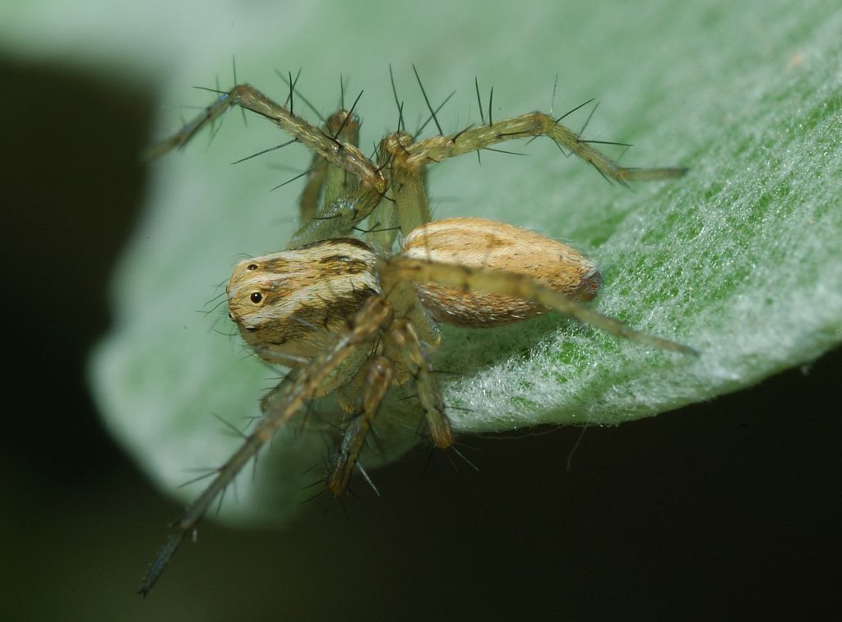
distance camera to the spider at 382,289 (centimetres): 2.5
